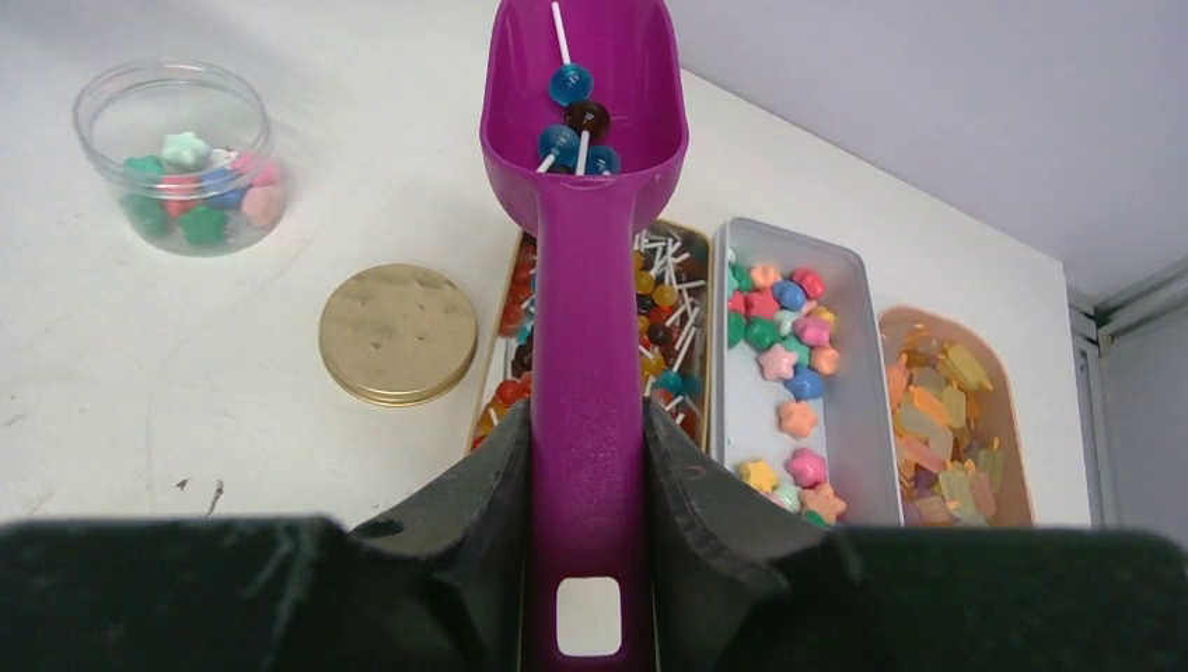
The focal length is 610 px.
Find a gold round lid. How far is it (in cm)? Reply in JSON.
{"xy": [398, 339], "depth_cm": 32.7}
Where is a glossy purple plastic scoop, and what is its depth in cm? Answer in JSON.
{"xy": [583, 213], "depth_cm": 14.1}
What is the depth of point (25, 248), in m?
0.308
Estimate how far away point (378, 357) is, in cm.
31.9
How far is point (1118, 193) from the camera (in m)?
0.481
